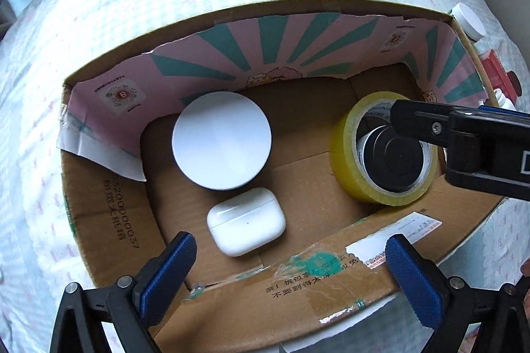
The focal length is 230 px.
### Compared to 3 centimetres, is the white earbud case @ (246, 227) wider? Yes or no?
yes

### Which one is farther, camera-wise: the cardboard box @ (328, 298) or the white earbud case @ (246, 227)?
the white earbud case

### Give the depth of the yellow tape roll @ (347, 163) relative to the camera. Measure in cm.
16.3 centimetres

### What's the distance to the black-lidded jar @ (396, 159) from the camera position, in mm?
162 millimetres

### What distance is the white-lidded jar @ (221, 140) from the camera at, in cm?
14.3 centimetres

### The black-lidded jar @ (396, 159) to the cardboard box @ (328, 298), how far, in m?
0.114 metres

